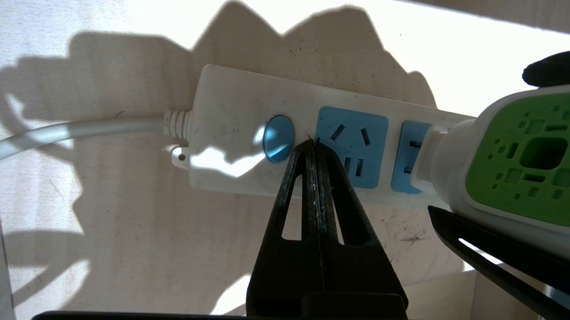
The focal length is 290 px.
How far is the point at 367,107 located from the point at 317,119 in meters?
0.03

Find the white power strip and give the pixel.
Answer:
(231, 110)

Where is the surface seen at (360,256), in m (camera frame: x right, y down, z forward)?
(0.020, 0.025, 0.078)

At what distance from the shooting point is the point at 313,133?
142 mm

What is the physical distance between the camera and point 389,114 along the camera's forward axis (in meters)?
0.15

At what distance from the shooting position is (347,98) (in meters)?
0.14

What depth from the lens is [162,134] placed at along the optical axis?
0.476 ft

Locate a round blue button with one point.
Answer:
(278, 138)

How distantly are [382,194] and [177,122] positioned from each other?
114 millimetres

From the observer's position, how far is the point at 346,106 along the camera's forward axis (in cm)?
14.5

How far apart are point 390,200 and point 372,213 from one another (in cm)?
2.1

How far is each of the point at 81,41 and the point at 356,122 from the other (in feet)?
0.43

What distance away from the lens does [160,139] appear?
5.75 inches

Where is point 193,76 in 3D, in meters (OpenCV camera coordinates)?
(-0.046, -0.045, 0.144)

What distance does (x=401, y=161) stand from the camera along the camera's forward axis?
156mm

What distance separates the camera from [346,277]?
0.07 metres
